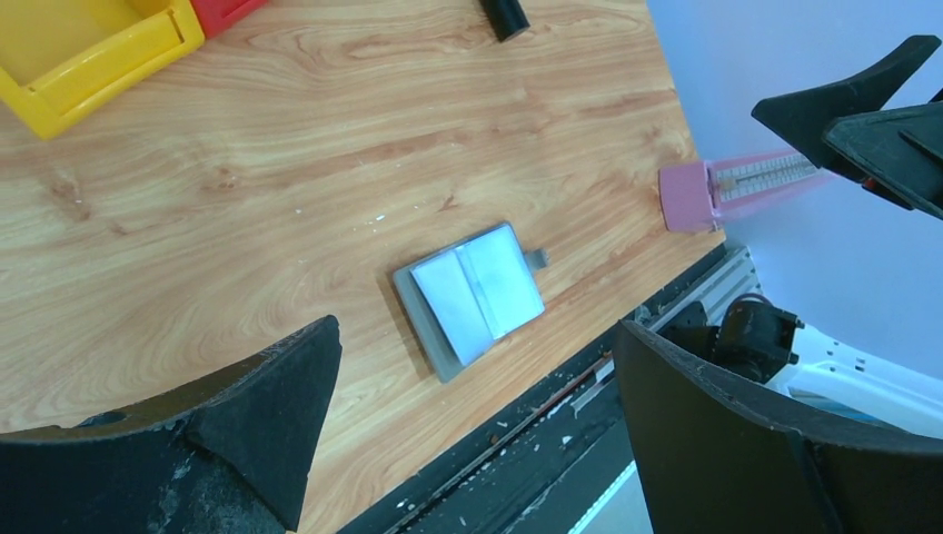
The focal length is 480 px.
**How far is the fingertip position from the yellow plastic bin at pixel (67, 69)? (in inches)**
11.4

